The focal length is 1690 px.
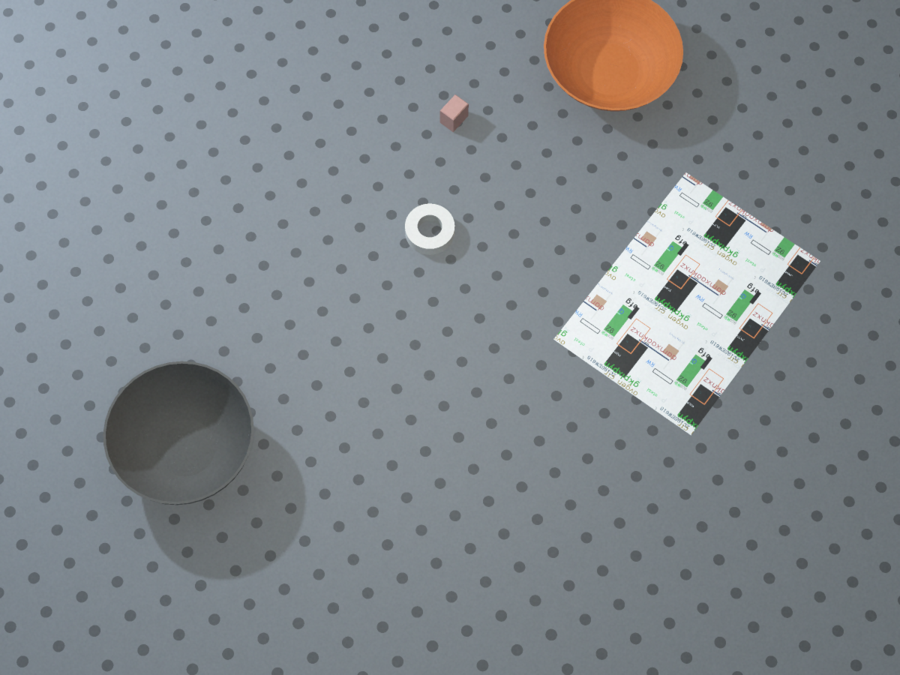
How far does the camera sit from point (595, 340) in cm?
213.8

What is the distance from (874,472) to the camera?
6.816ft

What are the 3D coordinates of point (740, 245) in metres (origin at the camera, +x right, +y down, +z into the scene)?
(0.376, -0.119, 2.188)

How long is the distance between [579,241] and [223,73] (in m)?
0.53

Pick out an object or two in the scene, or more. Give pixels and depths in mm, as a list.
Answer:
- bowl [613,52]: 2287 mm

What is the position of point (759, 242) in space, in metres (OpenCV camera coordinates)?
(0.401, -0.123, 2.189)

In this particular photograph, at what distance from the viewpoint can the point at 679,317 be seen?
7.055 ft

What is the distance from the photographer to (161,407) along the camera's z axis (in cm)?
208.5

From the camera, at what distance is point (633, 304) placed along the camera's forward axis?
215.6cm

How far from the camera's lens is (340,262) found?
85.63 inches

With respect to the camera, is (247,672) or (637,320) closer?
(247,672)

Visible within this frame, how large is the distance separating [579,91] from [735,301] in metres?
0.36

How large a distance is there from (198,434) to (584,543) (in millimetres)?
492

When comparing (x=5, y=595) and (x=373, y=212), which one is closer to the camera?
(x=5, y=595)

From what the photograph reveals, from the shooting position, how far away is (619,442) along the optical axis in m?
2.09

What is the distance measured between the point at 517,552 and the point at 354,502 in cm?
20.7

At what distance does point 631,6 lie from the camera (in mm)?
2272
